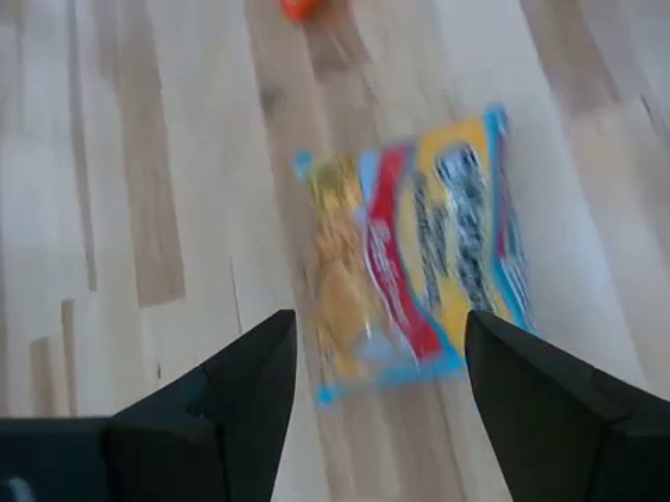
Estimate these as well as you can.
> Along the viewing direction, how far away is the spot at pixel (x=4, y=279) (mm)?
About 420 mm.
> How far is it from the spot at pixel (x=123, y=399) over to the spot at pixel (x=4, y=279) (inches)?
About 7.3 in.
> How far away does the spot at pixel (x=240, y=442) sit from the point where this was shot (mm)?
About 67 mm.
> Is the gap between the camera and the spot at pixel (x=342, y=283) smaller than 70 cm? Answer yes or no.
Yes.
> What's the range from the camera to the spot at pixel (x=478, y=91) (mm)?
About 258 mm.
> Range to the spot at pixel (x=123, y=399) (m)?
About 0.343 m.
